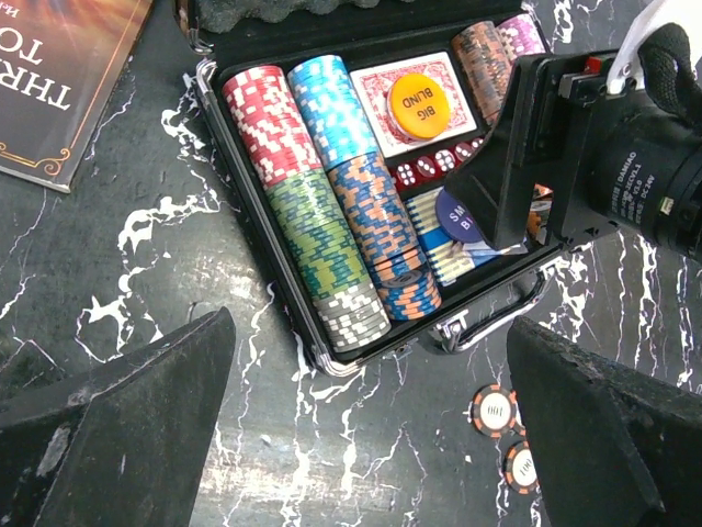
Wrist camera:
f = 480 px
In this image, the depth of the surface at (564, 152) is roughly 22 cm.
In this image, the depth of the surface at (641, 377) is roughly 9 cm.
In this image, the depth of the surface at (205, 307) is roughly 30 cm.
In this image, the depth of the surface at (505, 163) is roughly 25 cm.
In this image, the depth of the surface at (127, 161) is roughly 29 cm.
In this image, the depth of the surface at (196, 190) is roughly 31 cm.
